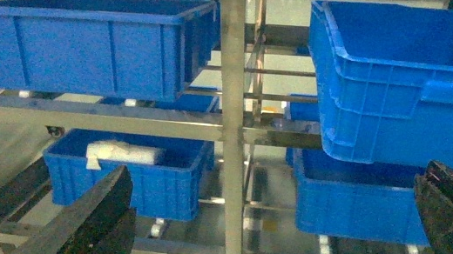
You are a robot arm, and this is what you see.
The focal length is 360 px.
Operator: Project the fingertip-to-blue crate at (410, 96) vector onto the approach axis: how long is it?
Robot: About 31.4 cm.
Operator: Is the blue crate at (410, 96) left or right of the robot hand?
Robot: Right.
